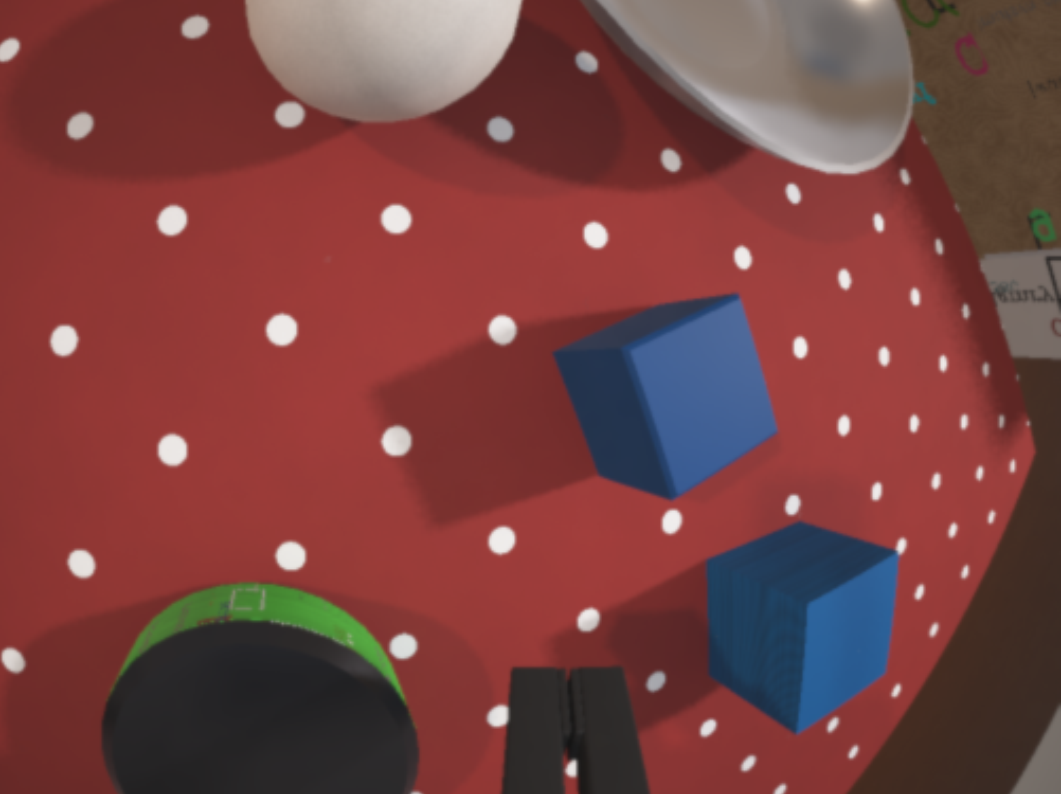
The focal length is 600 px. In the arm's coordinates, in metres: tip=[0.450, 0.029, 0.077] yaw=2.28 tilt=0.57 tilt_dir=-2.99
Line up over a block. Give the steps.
Block: at (670, 394)
Where the gripper would land: (482, 595)
Gap right in the picture ≈ 0.033 m
Gap up in the picture ≈ 0.063 m
Picture right, in the arm's axes = (cos(yaw), sin(yaw)) = (cos(2.28), sin(2.28)) = (-0.651, 0.759)
Picture up, in the arm's axes = (-sin(yaw), cos(yaw)) = (-0.759, -0.651)
Move = gap right × picture right + gap up × picture up = 0.033 × (-0.651, 0.759) + 0.063 × (-0.759, -0.651) = (-0.069, -0.016) m
Goal = tip + move = (0.450, 0.029) + (-0.069, -0.016) = (0.381, 0.013) m
Length of the move = √((-0.069)² + (-0.016)²) = 0.071 m
Lined up to begin with (within 0.02 m)? 0.071 ≥ 0.02, so no
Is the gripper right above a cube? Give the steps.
Cube: at (799, 621)
Where the gripper would land: (482, 595)
Gap right in the picture ≈ 0.087 m
Gap up in the picture ≈ -0.003 m
Picture right, in the arm's axes = (cos(yaw), sin(yaw)) = (cos(2.28), sin(2.28)) = (-0.651, 0.759)
Picture up, in the arm's axes = (-sin(yaw), cos(yaw)) = (-0.759, -0.651)
Move = gap right × picture right + gap up × picture up = 0.087 × (-0.651, 0.759) + (-0.003) × (-0.759, -0.651) = (-0.054, 0.068) m
Goal = tip + move = (0.450, 0.029) + (-0.054, 0.068) = (0.396, 0.097) m
Length of the move = √((-0.054)² + 0.068²) = 0.087 m
Lined up (within 0.02 m)? 0.087 ≥ 0.02, so no
